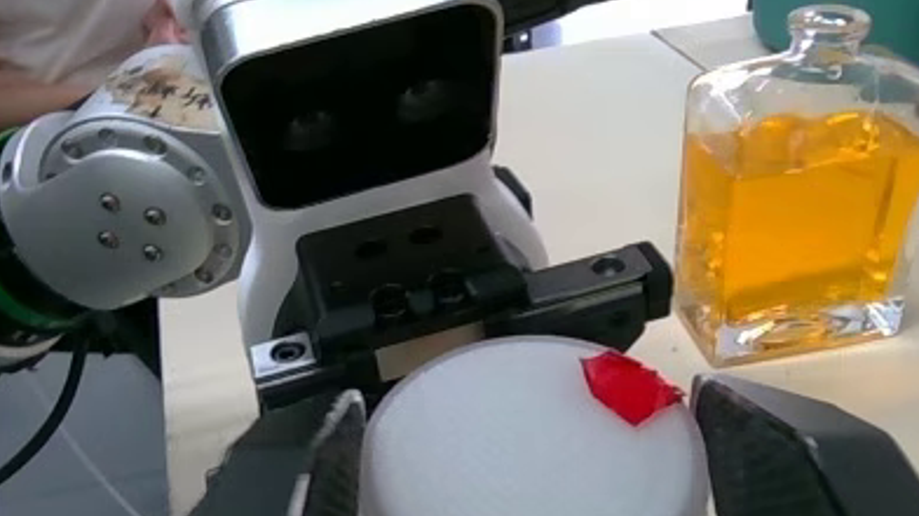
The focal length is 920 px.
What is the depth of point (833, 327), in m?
0.396
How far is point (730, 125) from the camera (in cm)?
35.1
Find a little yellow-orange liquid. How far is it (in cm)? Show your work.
Location: (800, 205)
Opposite edges: (681, 238), (906, 238)
Apparent span = 906 - 681 = 225 px
Real span ≈ 9.0 cm
Distance from the camera = focal length * real span / apparent span = 920 * 9.0 / 225 = 36.8 cm
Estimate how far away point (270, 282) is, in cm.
15.8
